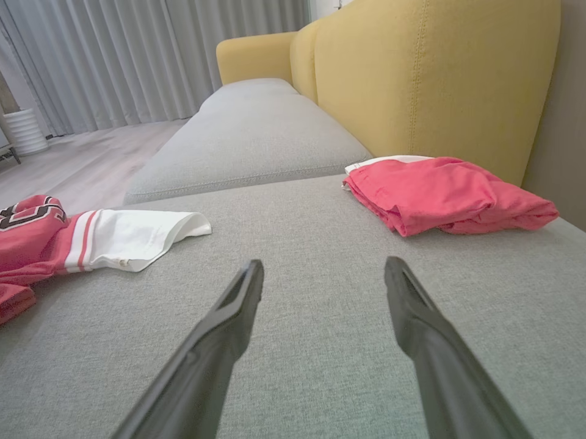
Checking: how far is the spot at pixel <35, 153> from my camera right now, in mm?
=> It's about 2914mm away.
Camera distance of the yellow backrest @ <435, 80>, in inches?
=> About 21in from the camera.
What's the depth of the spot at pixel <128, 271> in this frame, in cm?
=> The spot at pixel <128, 271> sits about 28cm away.
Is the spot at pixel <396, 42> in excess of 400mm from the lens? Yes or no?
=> Yes
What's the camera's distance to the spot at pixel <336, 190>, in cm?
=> That's 40cm.
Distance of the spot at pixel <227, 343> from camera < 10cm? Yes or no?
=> Yes
